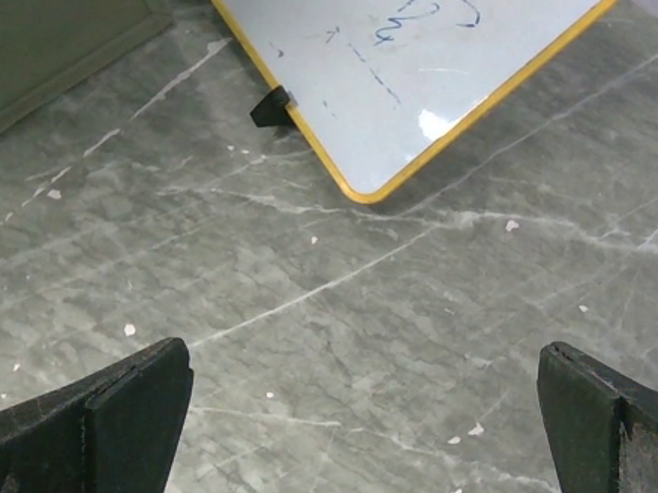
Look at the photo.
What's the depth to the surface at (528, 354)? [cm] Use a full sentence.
From the lens, the surface at (528, 354) is about 37.8 cm away.
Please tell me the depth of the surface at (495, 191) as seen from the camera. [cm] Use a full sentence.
Along the camera's viewing axis, the surface at (495, 191) is 42.6 cm out.
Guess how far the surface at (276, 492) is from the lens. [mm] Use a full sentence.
The surface at (276, 492) appears at a camera distance of 344 mm.
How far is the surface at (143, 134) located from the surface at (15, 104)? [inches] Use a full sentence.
The segment joining the surface at (143, 134) and the surface at (15, 104) has a length of 3.4 in.
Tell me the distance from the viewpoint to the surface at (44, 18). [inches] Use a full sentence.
Looking through the camera, the surface at (44, 18) is about 16.4 in away.
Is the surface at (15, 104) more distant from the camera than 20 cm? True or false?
True
